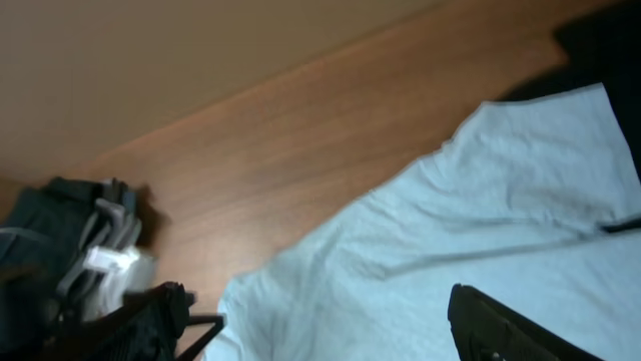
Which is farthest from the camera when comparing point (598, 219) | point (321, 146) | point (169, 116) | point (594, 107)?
point (169, 116)

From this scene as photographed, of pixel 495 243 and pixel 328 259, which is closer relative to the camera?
pixel 495 243

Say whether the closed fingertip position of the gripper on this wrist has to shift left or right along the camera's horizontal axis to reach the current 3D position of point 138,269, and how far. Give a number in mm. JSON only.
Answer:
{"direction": "left", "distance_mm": 182}

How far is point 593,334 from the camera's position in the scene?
0.318m

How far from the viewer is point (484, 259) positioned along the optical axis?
379 mm

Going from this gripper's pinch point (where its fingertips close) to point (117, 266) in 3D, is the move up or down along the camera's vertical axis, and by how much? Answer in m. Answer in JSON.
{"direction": "down", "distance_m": 0.053}

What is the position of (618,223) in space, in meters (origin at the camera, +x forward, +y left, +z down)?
(0.337, -0.315, 0.046)

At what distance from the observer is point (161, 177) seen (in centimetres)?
66.1

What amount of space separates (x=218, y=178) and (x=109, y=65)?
0.258 m

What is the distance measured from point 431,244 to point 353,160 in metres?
0.164

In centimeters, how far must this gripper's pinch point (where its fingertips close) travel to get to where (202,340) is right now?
31.7

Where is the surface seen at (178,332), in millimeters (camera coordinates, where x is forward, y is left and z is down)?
(92, 40, 44)

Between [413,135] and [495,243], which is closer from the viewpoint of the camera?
[495,243]

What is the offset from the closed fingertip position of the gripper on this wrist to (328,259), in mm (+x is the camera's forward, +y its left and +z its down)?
(363, -15, 77)

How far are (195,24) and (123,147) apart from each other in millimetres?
406

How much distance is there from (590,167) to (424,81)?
0.770ft

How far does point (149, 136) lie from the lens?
72.2cm

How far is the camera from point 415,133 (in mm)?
466

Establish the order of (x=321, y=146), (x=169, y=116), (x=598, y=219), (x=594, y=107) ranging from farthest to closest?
(x=169, y=116)
(x=321, y=146)
(x=594, y=107)
(x=598, y=219)

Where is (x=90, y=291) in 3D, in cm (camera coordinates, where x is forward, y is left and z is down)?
(54.2, 38.2, 18.8)

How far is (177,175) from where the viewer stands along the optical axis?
25.27 inches

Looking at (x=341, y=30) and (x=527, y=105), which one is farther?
(x=341, y=30)

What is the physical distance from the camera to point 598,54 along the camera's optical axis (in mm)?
392

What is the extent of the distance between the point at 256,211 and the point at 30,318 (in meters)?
0.305

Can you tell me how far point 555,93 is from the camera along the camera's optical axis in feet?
1.321

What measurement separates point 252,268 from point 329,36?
0.397 metres

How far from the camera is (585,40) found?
406 mm
